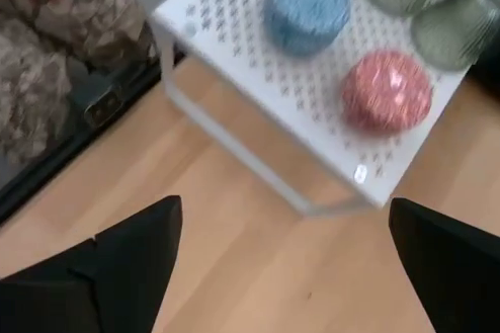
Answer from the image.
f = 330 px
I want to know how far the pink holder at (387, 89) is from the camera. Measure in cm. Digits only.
22.7
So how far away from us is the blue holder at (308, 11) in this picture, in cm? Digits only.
22.6
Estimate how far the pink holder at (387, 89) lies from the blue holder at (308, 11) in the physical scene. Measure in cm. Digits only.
7.7
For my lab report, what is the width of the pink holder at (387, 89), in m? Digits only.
0.064
